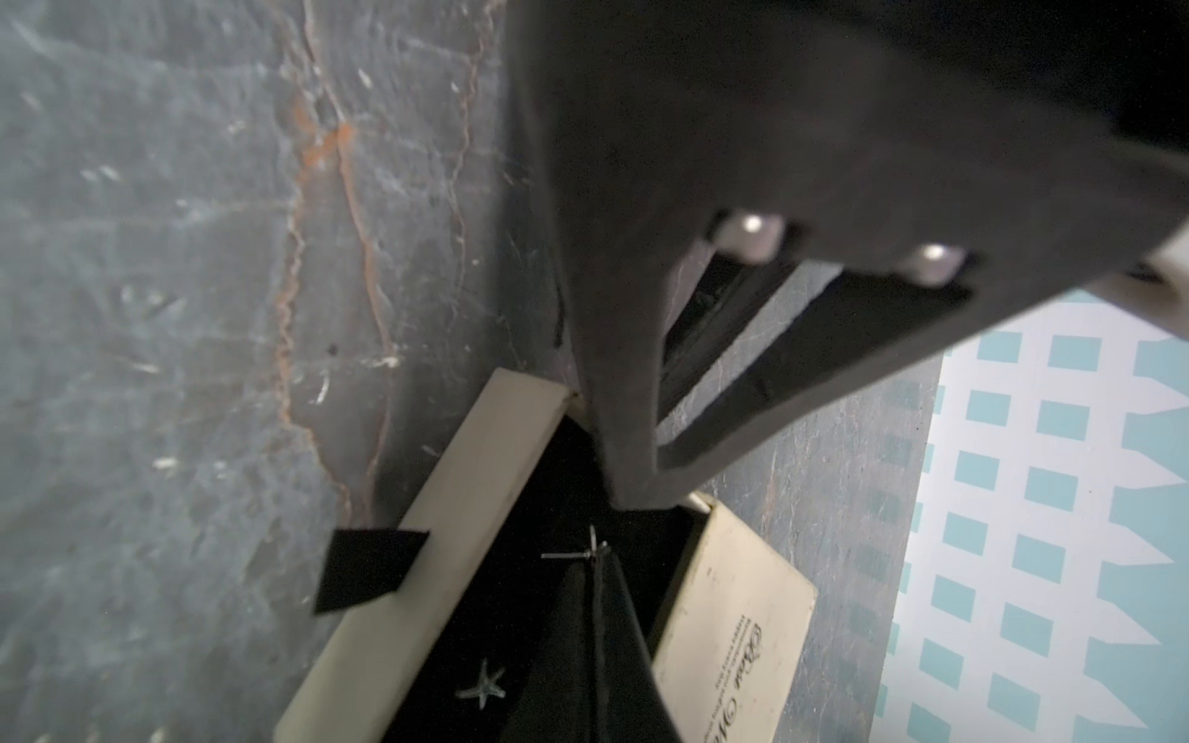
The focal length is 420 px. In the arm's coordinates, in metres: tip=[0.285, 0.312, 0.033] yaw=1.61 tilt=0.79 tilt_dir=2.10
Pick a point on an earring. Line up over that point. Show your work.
Earring: pixel (569, 555)
Going straight down, the gripper lands at: (533, 554)
Gap right in the picture ≈ -0.005 m, after correcting for the viewing angle (in raw pixels, the point is right of the landing spot)
Gap up in the picture ≈ 0.010 m
Picture right, in the arm's axes = (cos(yaw), sin(yaw)) = (cos(1.61), sin(1.61)) = (-0.039, 0.999)
Picture up, in the arm's axes = (-sin(yaw), cos(yaw)) = (-0.999, -0.039)
Move = gap right · picture right + gap up · picture up = -0.005 · (-0.039, 0.999) + 0.010 · (-0.999, -0.039) = (-0.010, -0.005) m
Target = tip + move = (0.285, 0.312) + (-0.010, -0.005) = (0.275, 0.307) m
Length of the move = √((-0.010)² + (-0.005)²) = 0.011 m
Already lined up (within 0.02 m)? 0.011 < 0.02, so yes
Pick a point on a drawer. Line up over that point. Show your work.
Drawer: pixel (463, 508)
Going straight down, the gripper lands at: (533, 554)
Gap right in the picture ≈ -0.027 m
Gap up in the picture ≈ 0.026 m
Picture right, in the arm's axes = (cos(yaw), sin(yaw)) = (cos(1.61), sin(1.61)) = (-0.039, 0.999)
Picture up, in the arm's axes = (-sin(yaw), cos(yaw)) = (-0.999, -0.039)
Move = gap right · picture right + gap up · picture up = -0.027 · (-0.039, 0.999) + 0.026 · (-0.999, -0.039) = (-0.025, -0.028) m
Target = tip + move = (0.285, 0.312) + (-0.025, -0.028) = (0.260, 0.284) m
Length of the move = √((-0.025)² + (-0.028)²) = 0.038 m
Already lined up (within 0.02 m)? 0.038 ≥ 0.02, so no
